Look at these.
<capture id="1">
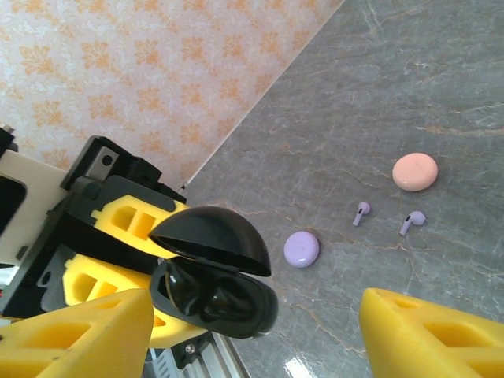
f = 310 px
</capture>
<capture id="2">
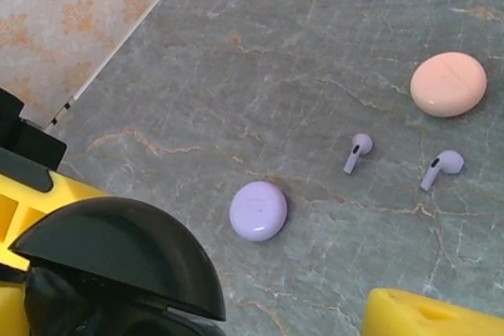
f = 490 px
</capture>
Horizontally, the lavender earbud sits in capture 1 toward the right.
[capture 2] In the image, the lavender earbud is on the right.
